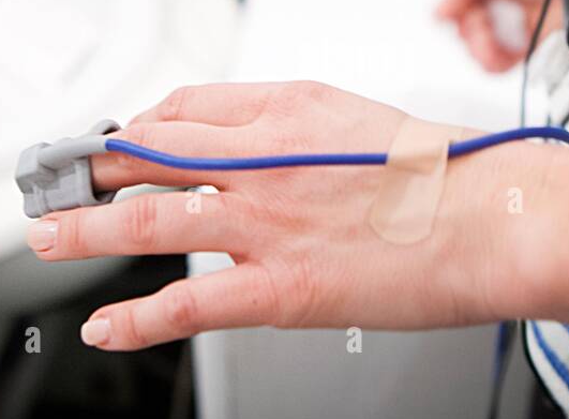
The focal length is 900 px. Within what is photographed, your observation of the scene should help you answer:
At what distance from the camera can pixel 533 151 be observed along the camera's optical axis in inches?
13.7

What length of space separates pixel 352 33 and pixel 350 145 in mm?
390

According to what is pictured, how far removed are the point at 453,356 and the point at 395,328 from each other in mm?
336

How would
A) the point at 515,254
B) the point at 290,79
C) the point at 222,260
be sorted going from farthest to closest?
the point at 222,260 > the point at 290,79 > the point at 515,254

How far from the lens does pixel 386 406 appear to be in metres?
0.71

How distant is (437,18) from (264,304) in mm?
465

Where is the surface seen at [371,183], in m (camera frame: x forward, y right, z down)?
(0.35, 0.03, -0.01)

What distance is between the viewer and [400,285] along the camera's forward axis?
0.35 metres

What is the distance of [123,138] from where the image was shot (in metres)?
0.38

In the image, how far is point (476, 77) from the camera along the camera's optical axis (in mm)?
682

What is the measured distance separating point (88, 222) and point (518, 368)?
44 cm

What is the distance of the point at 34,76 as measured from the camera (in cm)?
89

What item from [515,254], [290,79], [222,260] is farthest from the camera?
[222,260]

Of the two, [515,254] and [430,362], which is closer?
[515,254]

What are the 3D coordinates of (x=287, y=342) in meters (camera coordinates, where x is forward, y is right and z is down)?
(0.66, 0.00, 0.09)

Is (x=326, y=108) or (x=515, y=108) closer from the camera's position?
(x=326, y=108)

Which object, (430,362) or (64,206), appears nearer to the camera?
(64,206)

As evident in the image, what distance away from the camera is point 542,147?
35 centimetres

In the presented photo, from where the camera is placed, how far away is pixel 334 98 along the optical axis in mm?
378

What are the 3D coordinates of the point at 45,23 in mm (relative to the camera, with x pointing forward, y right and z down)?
(944, -249, -196)

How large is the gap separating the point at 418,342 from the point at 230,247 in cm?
35

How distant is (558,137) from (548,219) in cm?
5

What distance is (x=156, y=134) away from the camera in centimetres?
37
